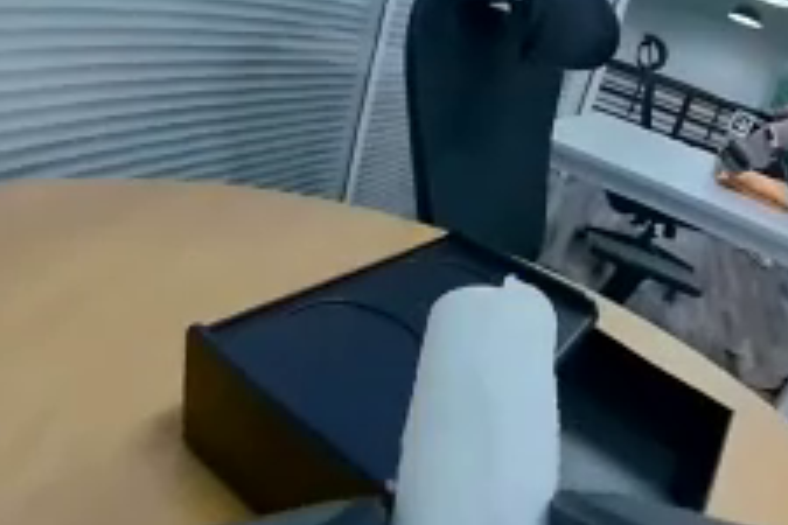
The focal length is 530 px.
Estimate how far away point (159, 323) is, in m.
0.337
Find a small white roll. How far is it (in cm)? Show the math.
Pixel: (481, 453)
Edge pixels: (397, 484), (555, 484)
Size in pixels = 555 − 397 = 158 px
True size ≈ 3.1 cm
Distance from the camera = focal length × true size ÷ size in pixels = 530 × 3.1 ÷ 158 = 10.4 cm
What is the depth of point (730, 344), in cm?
223.1
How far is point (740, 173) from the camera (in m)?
1.375
